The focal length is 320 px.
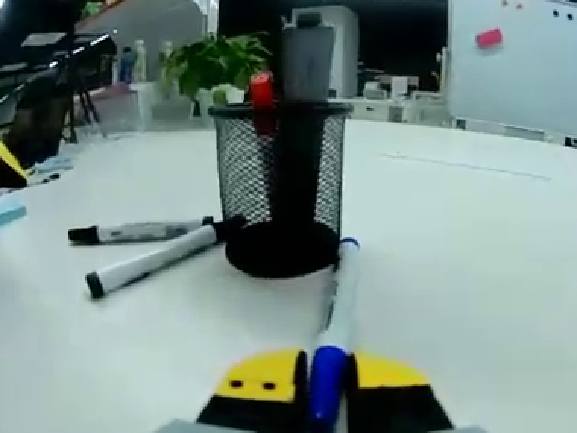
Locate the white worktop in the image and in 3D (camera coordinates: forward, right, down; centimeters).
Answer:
(529, 335), at (11.8, 11.7, 6.2)

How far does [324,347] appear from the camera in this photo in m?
0.116

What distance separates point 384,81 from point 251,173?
5761 mm

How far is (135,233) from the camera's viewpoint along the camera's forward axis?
9.12 inches

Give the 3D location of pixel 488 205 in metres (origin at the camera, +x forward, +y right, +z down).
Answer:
(0.285, 0.205, -0.009)

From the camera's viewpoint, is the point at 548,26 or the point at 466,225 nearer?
the point at 466,225

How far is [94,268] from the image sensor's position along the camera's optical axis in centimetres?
19.7

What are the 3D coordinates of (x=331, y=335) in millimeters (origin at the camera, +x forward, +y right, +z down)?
(122, 16, 48)

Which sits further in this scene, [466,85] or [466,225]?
[466,85]

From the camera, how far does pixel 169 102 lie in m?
0.998

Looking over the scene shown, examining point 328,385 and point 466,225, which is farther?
point 466,225

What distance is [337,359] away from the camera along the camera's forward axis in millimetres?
109

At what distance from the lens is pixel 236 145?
165mm

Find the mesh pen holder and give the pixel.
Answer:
(277,205)

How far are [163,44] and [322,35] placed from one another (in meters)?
1.277

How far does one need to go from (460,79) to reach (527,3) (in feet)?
1.551

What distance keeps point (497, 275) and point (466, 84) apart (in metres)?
1.195

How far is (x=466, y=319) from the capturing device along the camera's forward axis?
0.456ft

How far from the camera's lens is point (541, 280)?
157 millimetres
